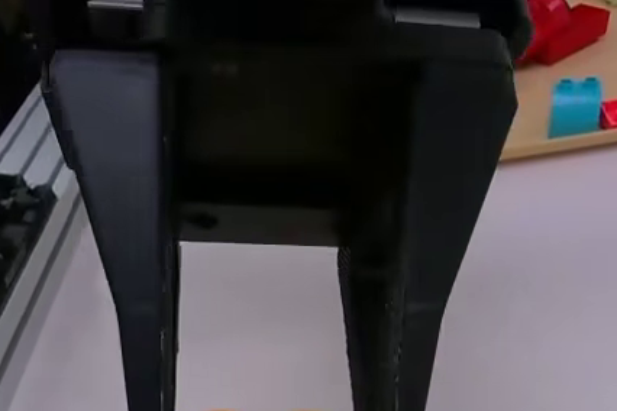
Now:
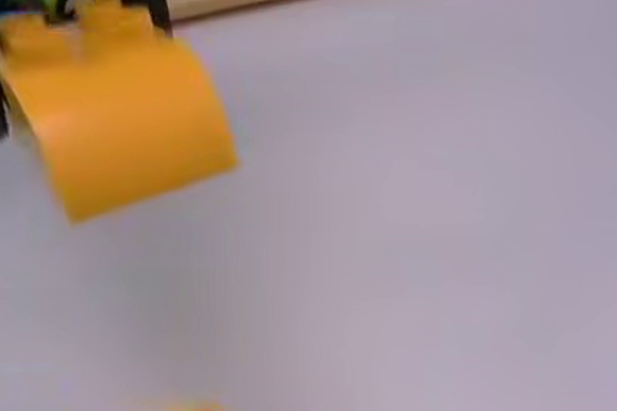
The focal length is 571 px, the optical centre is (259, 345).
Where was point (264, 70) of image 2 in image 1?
[505, 236]
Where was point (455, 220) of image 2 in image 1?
out of view
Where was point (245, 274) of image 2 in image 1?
out of view
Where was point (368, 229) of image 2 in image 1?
out of view
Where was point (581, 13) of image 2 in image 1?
out of view
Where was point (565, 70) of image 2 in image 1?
out of view
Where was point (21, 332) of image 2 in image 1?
out of view
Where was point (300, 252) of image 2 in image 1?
out of view
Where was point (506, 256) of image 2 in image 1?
out of view
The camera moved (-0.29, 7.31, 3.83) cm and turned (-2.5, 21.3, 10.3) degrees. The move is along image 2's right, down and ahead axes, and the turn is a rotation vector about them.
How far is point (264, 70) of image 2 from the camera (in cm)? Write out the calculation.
In image 1: (505, 236)
Lens distortion: small
Corrected for the turn = (505, 236) rotated by (2.5, -21.3, -10.3) degrees = (258, 198)
Disparity in y = 198 - 70 = 128 px
Pixels from centre = 198 - 345 = -147 px
Depth = (focal length · move down - pixels from centre · move ahead) / disparity = (571 · 7.31 - (-147) · 3.83) / 128 = (4174.01 - (-563.01)) / 128 = 4737.02 / 128 = 37.0 cm
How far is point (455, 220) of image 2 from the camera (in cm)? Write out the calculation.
In image 1: out of view, so can't triangulate
Depth ≈ 27.6 cm
